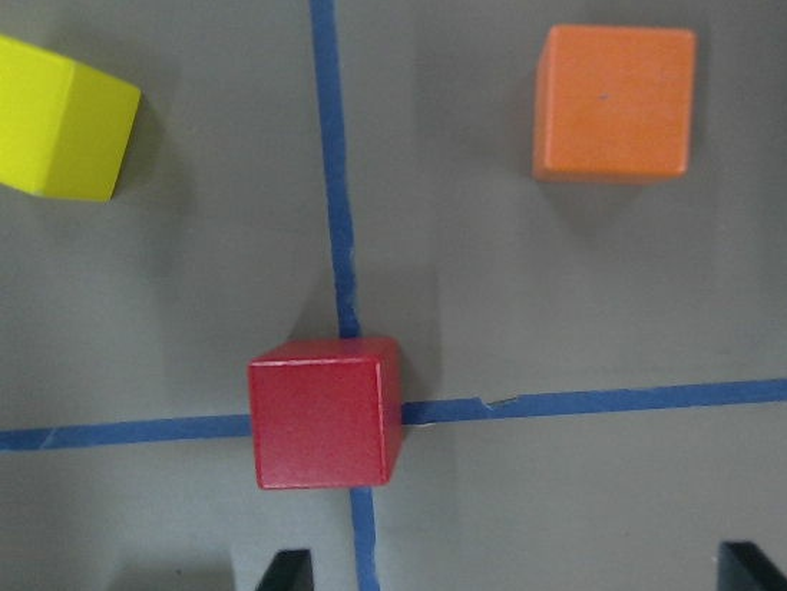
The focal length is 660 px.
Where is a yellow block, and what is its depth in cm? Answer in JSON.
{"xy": [68, 112], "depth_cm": 23.2}
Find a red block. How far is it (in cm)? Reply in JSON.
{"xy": [326, 395], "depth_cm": 23.7}
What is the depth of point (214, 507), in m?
0.295
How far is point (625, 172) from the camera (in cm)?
23.1
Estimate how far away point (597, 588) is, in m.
0.298
